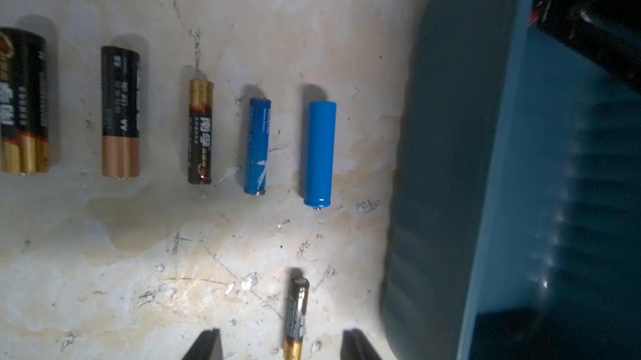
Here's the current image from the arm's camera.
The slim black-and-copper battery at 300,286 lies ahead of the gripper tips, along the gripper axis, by 4.8 centimeters.
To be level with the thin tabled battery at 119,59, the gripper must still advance 5.5 centimeters.
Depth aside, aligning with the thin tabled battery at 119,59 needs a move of 6.5 centimeters left and 7.8 centimeters up.
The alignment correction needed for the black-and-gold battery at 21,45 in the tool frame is 9.6 centimeters left and 8.3 centimeters up.
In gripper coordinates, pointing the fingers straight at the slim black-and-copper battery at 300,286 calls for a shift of 0.6 centimeters right and 2.5 centimeters down.
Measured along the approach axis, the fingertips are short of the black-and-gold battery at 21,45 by 4.9 centimeters.
